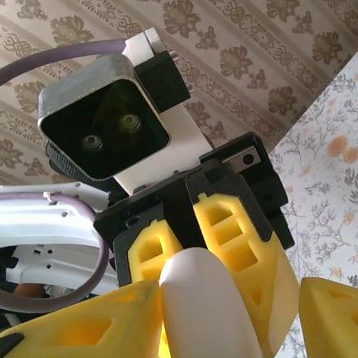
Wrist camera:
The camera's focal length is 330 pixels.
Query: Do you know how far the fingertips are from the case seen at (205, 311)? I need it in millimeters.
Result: Looks like 12 mm.
